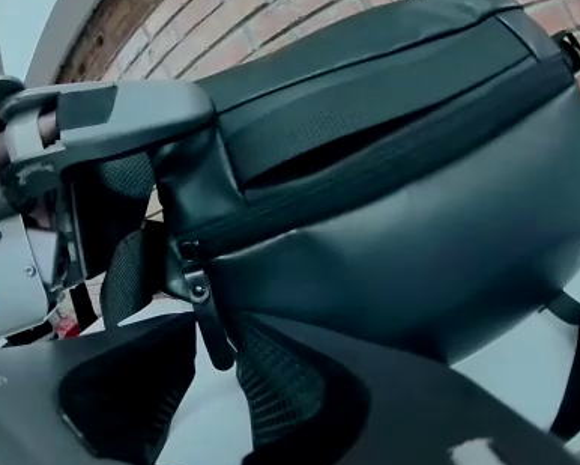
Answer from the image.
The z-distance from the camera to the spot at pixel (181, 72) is 13.4 inches.
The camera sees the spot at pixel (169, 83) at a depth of 3.4 inches.
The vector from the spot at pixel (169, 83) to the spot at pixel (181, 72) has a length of 14.8 inches.
